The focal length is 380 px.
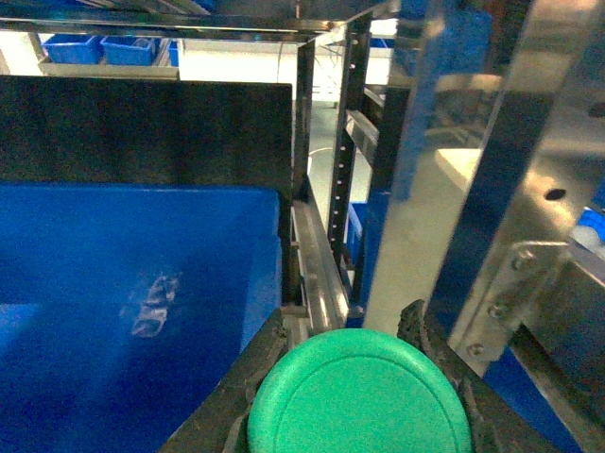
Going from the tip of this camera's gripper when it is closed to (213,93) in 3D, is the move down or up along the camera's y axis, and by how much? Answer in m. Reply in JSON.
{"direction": "up", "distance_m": 0.171}

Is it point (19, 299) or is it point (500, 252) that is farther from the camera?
point (19, 299)

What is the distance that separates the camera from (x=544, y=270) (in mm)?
264

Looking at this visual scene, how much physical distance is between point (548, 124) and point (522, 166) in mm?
25

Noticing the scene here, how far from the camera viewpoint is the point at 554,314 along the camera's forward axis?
0.881ft

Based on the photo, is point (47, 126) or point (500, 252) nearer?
point (500, 252)

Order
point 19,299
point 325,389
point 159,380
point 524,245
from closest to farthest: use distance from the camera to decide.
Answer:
point 325,389, point 524,245, point 159,380, point 19,299

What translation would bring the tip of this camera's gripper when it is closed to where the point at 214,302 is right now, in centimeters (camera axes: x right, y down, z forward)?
(-13.4, 6.9, 40.4)

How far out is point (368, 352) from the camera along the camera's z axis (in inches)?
2.82

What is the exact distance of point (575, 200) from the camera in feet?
0.750

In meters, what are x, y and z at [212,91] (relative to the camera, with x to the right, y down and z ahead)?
(-0.101, -0.151, 0.401)

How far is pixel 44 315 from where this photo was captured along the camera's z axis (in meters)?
0.480

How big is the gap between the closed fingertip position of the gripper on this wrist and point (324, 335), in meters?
0.028

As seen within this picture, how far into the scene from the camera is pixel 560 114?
0.190m

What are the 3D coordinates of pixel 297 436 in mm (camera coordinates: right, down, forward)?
(-2, 36, 67)

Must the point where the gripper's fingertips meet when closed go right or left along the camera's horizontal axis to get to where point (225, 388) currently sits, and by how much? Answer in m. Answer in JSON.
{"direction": "left", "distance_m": 0.024}

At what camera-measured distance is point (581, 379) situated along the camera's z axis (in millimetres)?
253

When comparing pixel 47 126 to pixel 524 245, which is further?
pixel 47 126

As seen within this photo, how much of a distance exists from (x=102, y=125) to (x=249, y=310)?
0.293 meters

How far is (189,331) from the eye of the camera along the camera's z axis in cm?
46.4

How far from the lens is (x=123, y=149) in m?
0.424

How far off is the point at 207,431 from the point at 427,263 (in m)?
0.185

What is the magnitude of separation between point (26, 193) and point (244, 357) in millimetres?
471

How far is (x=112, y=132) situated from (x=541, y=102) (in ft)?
1.320

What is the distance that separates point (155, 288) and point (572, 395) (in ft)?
1.471

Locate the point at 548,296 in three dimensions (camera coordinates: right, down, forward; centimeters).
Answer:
(17.4, 4.6, 27.3)

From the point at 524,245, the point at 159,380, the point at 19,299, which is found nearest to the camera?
the point at 524,245
